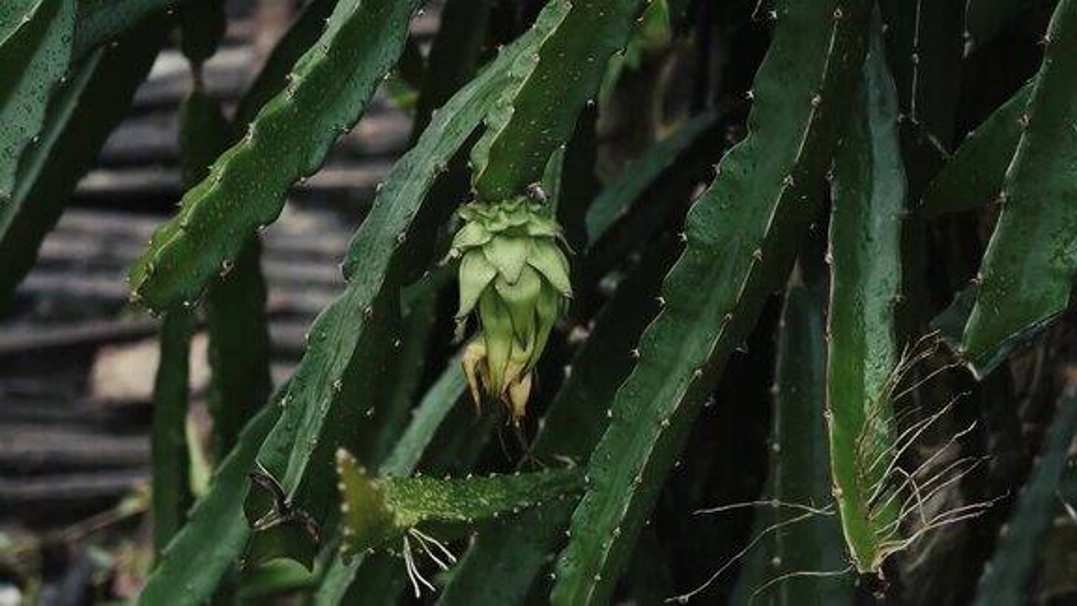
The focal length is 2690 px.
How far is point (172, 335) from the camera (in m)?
2.518
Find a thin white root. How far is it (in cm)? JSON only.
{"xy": [767, 504], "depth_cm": 207.2}
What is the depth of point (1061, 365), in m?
2.433
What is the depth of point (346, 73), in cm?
195.2
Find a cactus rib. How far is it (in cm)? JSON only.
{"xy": [864, 313], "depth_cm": 188.5}
